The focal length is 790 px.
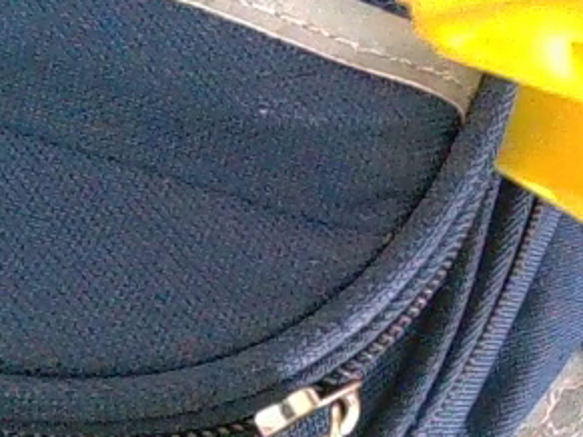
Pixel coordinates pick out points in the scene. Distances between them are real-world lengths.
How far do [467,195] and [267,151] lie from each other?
0.032 m

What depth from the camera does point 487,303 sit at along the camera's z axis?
0.130m

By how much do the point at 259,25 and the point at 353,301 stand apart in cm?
4.6

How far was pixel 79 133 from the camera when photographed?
0.395 ft

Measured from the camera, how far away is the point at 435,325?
0.127 m

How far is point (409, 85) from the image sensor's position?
0.407 feet

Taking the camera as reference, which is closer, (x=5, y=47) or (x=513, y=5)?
(x=513, y=5)

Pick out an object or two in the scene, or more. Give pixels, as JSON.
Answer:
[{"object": "small metal zip ring", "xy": [333, 431]}]

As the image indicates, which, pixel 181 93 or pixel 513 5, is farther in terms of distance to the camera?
pixel 181 93

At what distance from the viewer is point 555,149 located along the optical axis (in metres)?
0.121

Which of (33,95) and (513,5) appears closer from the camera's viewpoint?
(513,5)

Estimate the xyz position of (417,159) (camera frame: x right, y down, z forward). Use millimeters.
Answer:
(20, -9, 122)

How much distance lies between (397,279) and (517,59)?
4.8cm

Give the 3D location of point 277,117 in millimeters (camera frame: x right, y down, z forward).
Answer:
(-2, -16, 122)

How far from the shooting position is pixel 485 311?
0.130m

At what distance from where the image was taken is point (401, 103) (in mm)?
123

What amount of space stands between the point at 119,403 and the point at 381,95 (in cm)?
6.0

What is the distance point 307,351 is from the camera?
4.31 inches
